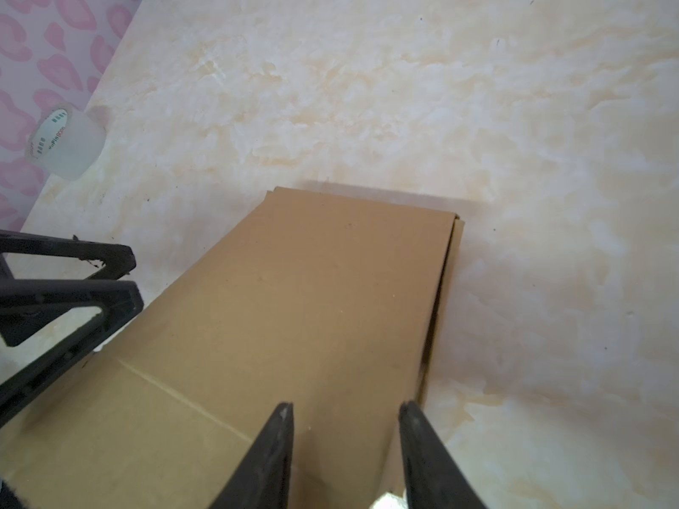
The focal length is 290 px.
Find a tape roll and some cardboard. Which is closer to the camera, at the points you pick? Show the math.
Tape roll: at (64, 145), depth ≈ 40.7 cm
Cardboard: at (299, 317), depth ≈ 15.2 cm
Comparison: 15.2 < 40.7
Closer: cardboard
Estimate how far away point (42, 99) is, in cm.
51.4
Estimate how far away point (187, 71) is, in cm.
42.4
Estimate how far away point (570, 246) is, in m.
0.199
